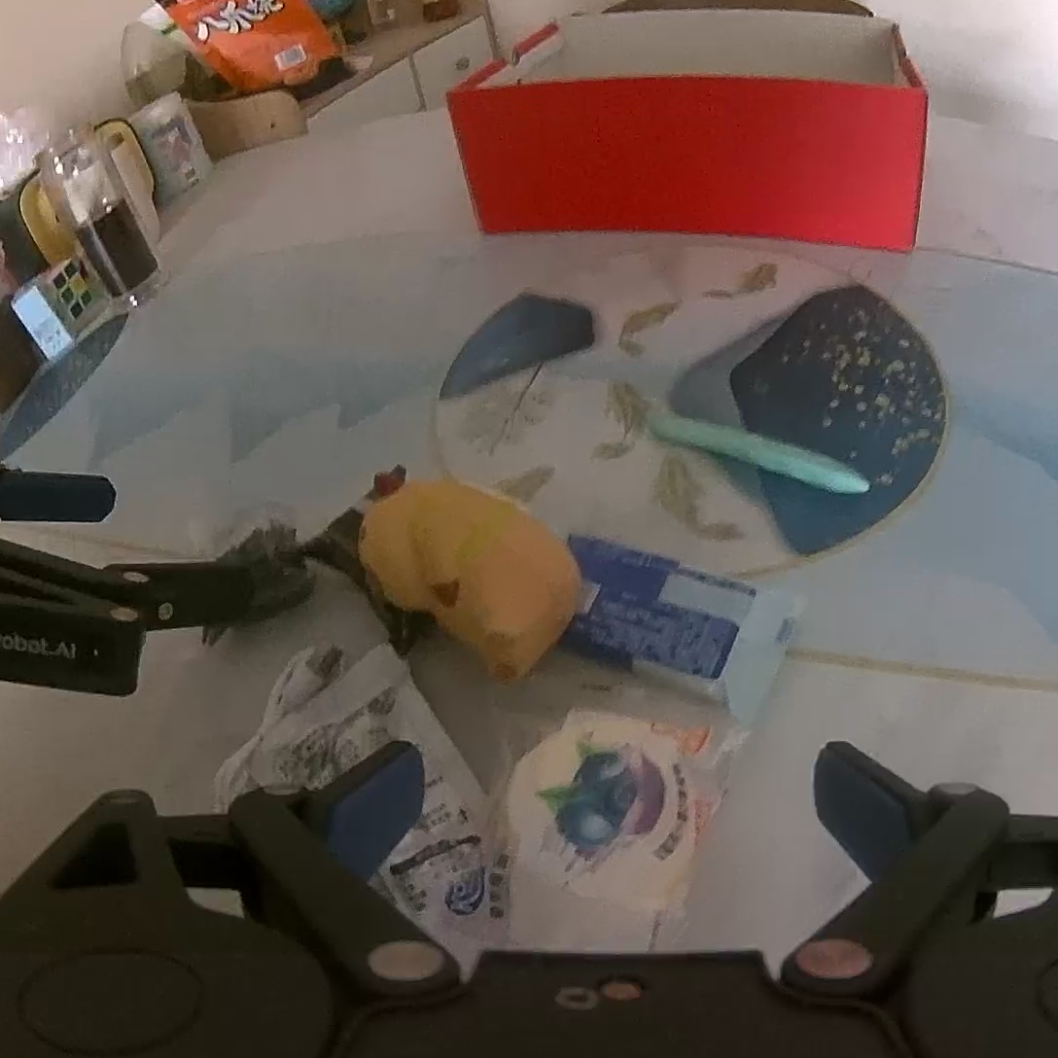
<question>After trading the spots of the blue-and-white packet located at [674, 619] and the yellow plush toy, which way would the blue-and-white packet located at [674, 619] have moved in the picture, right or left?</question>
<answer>left</answer>
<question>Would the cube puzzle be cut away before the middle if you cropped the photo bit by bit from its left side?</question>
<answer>yes</answer>
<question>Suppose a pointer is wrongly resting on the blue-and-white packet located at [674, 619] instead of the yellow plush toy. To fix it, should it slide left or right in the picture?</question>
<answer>left</answer>
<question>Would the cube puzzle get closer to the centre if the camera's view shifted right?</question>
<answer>no</answer>
